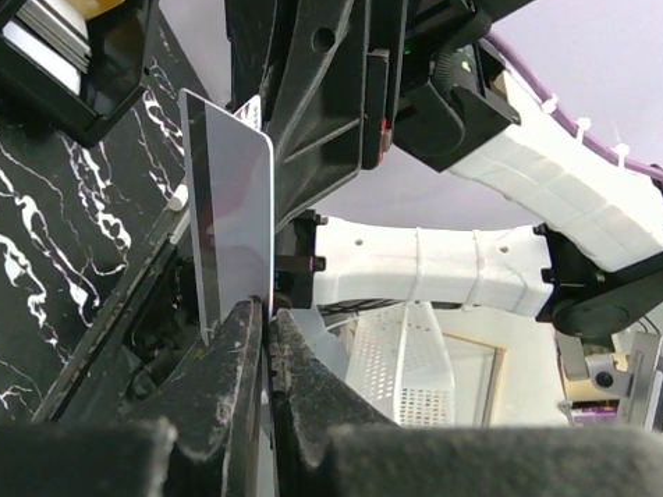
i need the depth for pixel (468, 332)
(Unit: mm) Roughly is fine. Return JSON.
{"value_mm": 2966}

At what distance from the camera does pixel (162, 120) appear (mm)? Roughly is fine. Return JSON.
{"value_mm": 611}

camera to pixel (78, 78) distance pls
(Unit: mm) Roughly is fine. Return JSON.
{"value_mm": 471}

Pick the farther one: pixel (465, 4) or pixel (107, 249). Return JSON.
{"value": "pixel (107, 249)"}

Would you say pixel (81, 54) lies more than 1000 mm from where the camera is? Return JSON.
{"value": false}

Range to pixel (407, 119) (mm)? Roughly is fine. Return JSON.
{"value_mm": 333}

